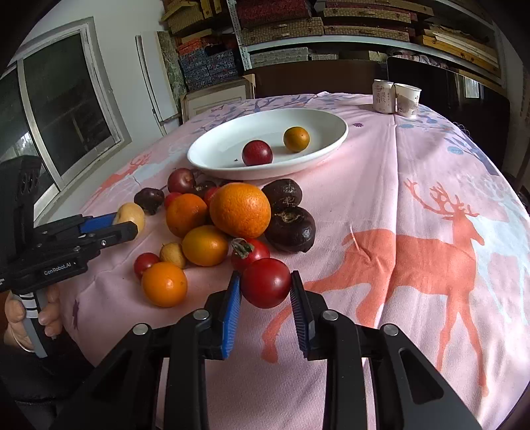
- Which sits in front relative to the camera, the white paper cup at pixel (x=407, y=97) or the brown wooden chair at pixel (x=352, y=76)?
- The nearer one is the white paper cup.
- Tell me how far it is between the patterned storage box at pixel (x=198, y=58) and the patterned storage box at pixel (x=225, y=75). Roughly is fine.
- Best guess: 316 millimetres.
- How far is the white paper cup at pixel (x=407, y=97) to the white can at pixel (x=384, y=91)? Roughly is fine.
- Straight line: 65 millimetres.
